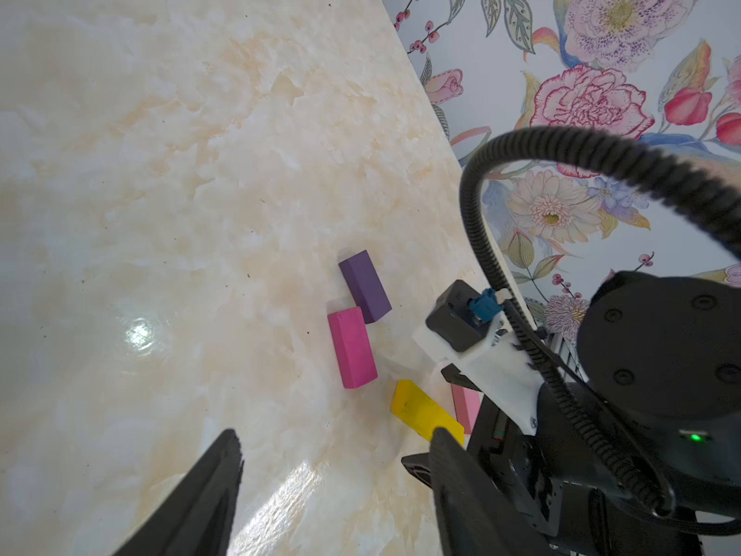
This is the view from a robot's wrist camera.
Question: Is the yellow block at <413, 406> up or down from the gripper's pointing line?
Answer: down

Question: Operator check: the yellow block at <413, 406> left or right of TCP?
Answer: right

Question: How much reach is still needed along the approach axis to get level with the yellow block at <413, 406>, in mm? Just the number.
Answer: 138

